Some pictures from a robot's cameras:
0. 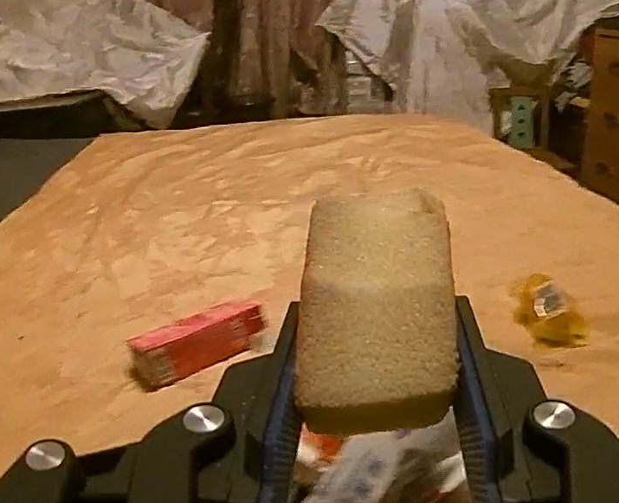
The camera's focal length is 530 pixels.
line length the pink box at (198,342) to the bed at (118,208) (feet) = 1.7
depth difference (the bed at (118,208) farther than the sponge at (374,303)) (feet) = 2.6
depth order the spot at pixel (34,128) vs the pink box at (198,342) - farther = spot at pixel (34,128)
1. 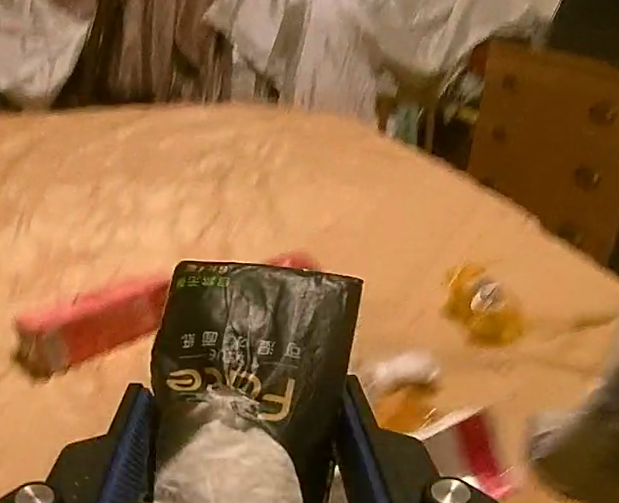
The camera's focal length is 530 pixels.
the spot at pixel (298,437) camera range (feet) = 0.3
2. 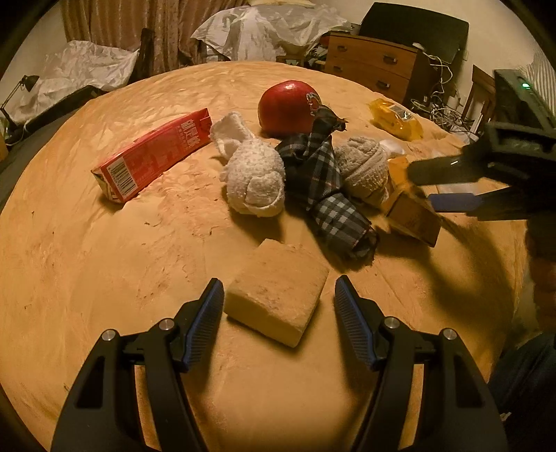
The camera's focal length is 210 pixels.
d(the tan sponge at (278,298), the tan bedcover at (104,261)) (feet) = 0.4
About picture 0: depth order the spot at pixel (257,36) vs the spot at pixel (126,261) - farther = spot at pixel (257,36)
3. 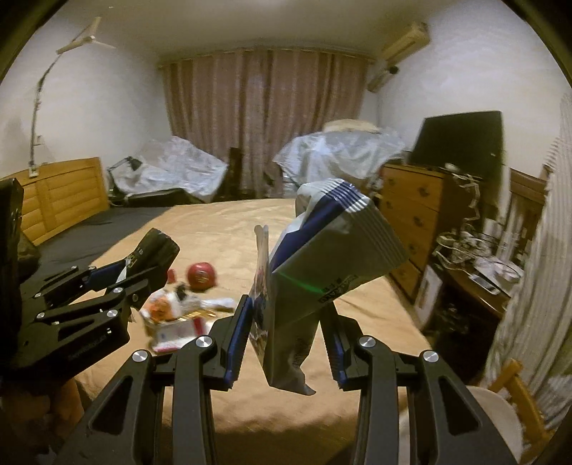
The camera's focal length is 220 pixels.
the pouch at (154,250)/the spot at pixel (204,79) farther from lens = spot at pixel (204,79)
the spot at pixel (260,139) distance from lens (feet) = 8.0
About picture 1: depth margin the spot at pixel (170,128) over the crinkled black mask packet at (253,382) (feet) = 3.4
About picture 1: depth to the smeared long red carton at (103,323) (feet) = 1.3
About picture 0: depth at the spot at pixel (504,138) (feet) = 6.8
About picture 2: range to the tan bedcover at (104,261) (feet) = 0.4
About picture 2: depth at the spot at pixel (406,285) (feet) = 0.4
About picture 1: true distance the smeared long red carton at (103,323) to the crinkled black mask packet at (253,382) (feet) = 1.0
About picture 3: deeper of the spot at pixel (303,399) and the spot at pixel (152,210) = spot at pixel (152,210)
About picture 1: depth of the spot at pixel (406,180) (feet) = 3.1
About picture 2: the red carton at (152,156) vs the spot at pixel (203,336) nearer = spot at pixel (203,336)
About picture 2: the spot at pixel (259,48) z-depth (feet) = 4.1
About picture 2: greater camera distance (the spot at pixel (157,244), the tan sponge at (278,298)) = spot at pixel (157,244)
